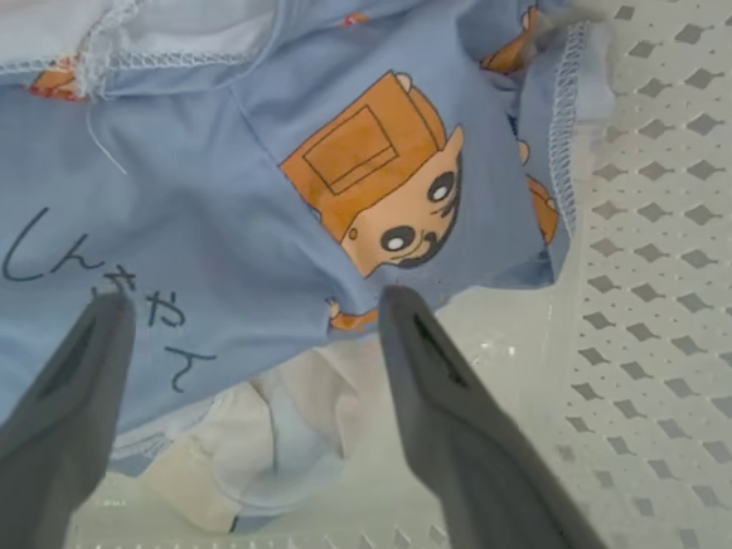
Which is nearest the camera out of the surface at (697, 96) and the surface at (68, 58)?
surface at (68, 58)
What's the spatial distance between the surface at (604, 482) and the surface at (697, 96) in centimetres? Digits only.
11.7
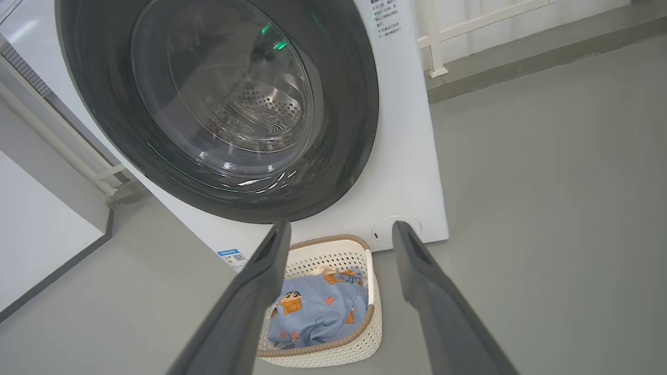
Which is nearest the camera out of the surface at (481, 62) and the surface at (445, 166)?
surface at (445, 166)
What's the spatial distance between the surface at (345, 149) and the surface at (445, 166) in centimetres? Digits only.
48.4
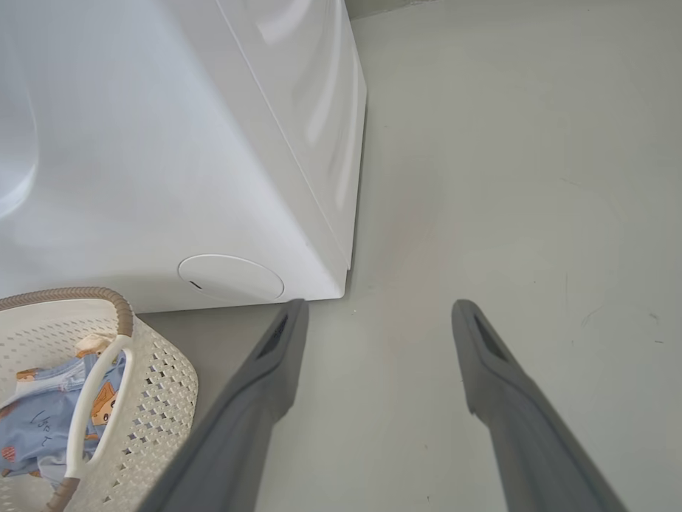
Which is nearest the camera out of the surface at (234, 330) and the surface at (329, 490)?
surface at (329, 490)
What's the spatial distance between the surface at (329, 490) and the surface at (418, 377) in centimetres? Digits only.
12.8
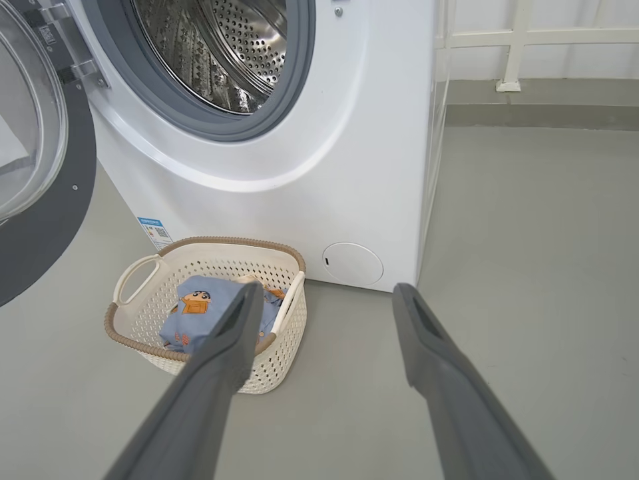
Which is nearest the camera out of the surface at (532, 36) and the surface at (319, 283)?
surface at (319, 283)
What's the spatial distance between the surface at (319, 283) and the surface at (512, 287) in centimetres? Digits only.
33.8
